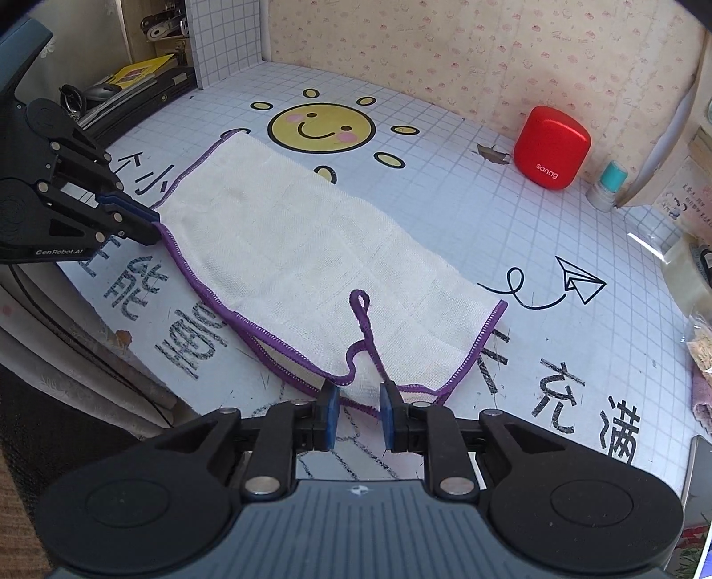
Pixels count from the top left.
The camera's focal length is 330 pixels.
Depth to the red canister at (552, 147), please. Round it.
Around 0.26 m.
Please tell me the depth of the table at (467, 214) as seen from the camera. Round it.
Around 0.27 m.
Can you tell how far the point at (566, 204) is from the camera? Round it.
Around 0.30 m.
